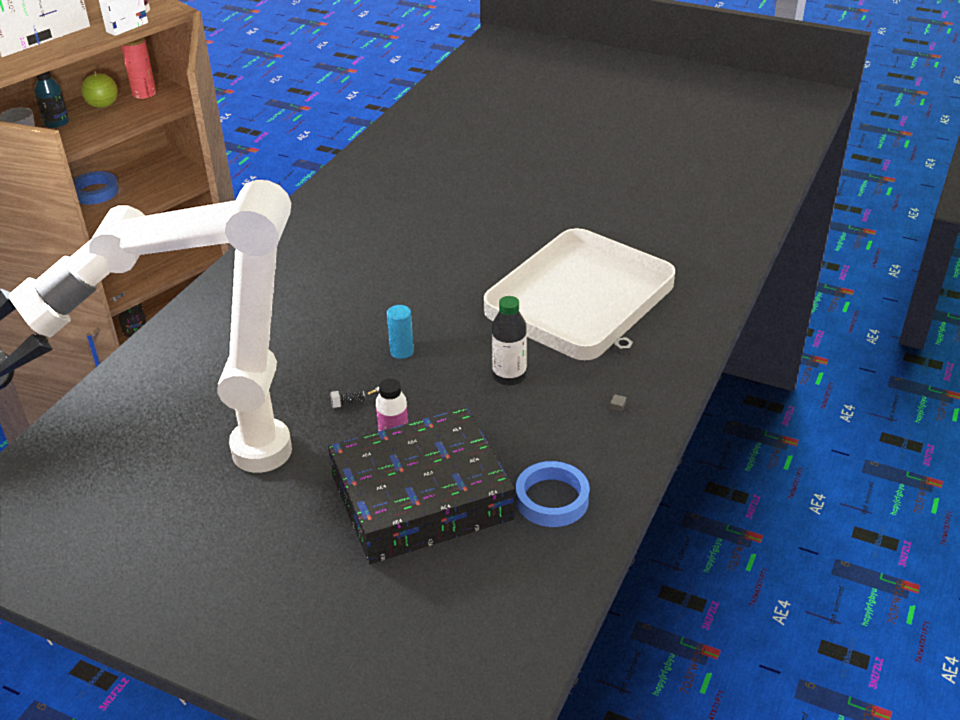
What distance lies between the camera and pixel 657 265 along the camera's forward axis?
192.1 centimetres

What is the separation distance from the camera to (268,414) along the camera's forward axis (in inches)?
60.82

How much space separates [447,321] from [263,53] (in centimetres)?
318.9

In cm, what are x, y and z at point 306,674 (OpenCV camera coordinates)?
(-20.3, 36.8, 132.2)

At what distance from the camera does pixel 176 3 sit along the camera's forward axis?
2.45 m

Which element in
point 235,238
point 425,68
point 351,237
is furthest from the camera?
point 425,68

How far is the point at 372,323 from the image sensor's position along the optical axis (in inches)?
72.29

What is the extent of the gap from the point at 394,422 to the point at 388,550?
0.702ft

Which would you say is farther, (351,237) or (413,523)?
(351,237)

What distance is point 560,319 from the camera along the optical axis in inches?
72.08

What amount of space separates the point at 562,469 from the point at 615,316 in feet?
1.25

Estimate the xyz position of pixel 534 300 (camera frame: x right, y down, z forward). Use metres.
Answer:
(0.090, -0.098, 1.872)

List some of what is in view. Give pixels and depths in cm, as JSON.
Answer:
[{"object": "bolt", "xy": [345, 399], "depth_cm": 166.9}, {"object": "tray", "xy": [583, 292], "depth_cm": 188.6}]

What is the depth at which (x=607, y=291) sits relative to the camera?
6.193 ft

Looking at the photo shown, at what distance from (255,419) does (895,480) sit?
5.882ft

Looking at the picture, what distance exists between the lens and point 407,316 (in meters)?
1.72

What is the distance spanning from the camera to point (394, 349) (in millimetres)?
1755

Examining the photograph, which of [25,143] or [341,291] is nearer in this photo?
[341,291]
